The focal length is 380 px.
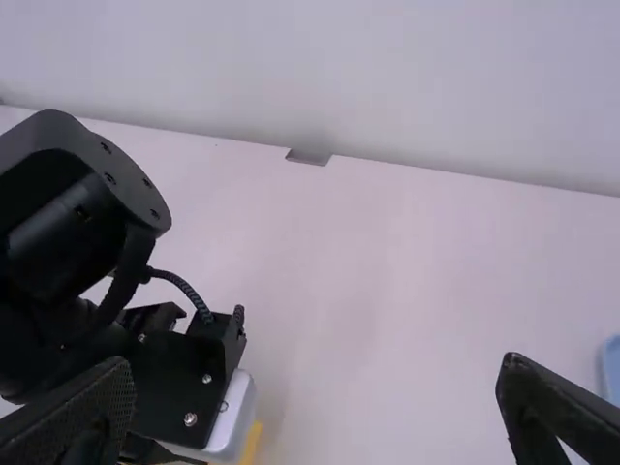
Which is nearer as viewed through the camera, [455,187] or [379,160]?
[455,187]

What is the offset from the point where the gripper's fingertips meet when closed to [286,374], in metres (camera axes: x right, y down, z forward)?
(-0.023, 0.086, 0.240)

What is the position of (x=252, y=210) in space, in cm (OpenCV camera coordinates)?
(-7.6, -3.4, 48.9)

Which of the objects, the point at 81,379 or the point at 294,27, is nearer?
the point at 81,379

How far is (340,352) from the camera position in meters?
0.344

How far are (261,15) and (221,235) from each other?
0.288 metres

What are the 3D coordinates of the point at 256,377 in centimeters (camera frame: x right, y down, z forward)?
(-4.9, 12.4, 33.5)

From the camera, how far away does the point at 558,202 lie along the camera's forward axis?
453 mm

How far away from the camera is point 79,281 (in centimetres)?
15.4

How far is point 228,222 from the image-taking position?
478mm

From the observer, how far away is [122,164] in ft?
0.588

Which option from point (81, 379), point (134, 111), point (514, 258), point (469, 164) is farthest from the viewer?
point (134, 111)

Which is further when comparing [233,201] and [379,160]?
[379,160]

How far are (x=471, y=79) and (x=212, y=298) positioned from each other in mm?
388

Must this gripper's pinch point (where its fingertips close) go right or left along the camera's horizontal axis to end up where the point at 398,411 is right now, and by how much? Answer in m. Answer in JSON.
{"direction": "right", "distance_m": 0.070}

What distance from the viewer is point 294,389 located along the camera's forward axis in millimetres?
324

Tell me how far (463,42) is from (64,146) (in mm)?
428

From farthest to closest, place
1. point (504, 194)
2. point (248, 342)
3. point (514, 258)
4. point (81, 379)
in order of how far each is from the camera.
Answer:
point (504, 194) → point (514, 258) → point (248, 342) → point (81, 379)

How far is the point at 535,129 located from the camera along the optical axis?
456mm

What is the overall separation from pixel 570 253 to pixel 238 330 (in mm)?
369

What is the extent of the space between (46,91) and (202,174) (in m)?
0.452

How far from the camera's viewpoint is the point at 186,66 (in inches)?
22.78

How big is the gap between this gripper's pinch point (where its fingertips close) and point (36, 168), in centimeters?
12.0

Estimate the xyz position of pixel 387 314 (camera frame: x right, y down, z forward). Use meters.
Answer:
(0.073, 0.075, 0.367)

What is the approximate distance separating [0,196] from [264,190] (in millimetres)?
391

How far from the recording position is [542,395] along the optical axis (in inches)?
2.98

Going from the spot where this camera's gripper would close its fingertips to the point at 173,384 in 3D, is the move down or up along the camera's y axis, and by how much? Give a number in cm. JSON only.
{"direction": "down", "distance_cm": 3.6}
